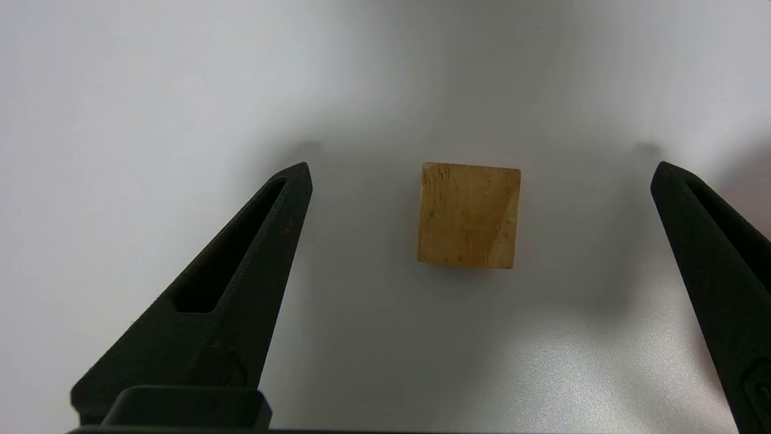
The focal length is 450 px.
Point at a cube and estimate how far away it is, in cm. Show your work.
Location: (468, 215)
Opposite edges: (464, 268), (472, 164)
Span in the image = √((472 − 464)² + (268 − 164)²) = 104 px
Physical span ≈ 2.7 cm
Distance = focal length × physical span ÷ span in the image = 450 × 2.7 ÷ 104 = 11.7 cm
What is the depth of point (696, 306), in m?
0.096
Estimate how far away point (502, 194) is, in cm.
11.5
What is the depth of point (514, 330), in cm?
14.0
